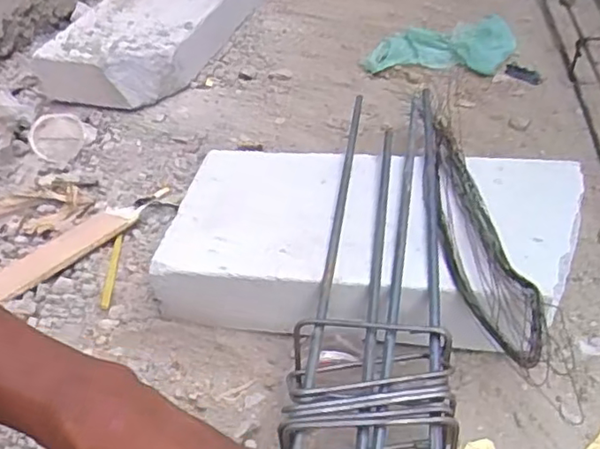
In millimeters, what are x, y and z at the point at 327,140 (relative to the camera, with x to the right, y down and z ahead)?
(35, -107, 800)

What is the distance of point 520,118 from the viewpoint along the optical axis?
0.765 metres

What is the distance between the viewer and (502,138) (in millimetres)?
750

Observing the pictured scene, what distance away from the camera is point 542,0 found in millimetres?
948

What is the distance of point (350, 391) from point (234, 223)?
0.221 m

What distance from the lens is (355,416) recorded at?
422 millimetres

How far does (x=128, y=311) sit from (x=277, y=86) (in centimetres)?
43.5

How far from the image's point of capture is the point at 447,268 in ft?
1.694

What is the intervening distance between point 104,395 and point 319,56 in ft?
2.450

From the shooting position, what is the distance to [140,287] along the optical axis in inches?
25.02

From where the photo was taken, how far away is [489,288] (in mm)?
489

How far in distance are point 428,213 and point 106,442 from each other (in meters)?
0.361

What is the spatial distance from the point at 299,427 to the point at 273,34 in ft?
2.461

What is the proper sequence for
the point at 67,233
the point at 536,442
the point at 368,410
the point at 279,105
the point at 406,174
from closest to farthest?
1. the point at 368,410
2. the point at 536,442
3. the point at 406,174
4. the point at 67,233
5. the point at 279,105

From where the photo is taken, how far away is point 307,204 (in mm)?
601

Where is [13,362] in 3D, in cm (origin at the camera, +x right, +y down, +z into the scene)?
(-13.6, 6.6, 29.8)

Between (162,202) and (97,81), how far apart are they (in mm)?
260

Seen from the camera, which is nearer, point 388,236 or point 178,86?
point 388,236

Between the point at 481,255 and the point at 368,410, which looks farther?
the point at 481,255

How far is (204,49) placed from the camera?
96.3 cm

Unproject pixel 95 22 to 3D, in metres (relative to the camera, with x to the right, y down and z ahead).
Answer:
(-0.310, -0.308, 0.951)

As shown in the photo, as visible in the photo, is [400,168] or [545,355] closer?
[545,355]

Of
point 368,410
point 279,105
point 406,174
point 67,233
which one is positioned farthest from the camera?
point 279,105
